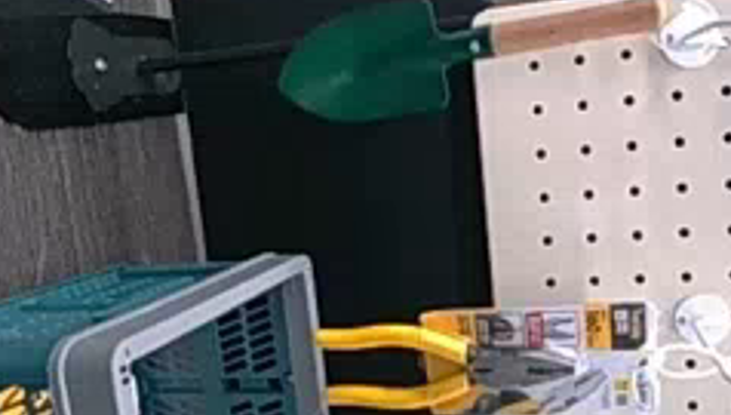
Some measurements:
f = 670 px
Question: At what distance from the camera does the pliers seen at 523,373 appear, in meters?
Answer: It's roughly 0.382 m from the lens.

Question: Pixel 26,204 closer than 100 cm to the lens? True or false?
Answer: true

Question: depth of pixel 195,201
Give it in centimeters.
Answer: The camera is 59.7 cm from pixel 195,201.

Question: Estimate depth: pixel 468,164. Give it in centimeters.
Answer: 49.1 cm.

